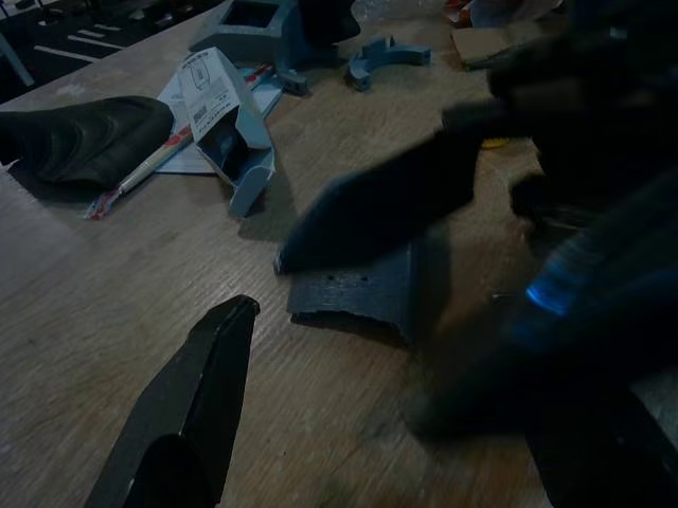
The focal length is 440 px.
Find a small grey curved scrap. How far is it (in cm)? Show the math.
Position in the image: (379, 53)
Edge pixels: (345, 75), (418, 45)
Span in pixels = √((418 − 345)² + (75 − 45)²) = 79 px
True span ≈ 5.9 cm
Depth = focal length × true span / span in pixels = 440 × 5.9 / 79 = 32.9 cm
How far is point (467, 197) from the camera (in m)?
0.155
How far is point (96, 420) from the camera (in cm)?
14.1
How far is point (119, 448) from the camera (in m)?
0.065
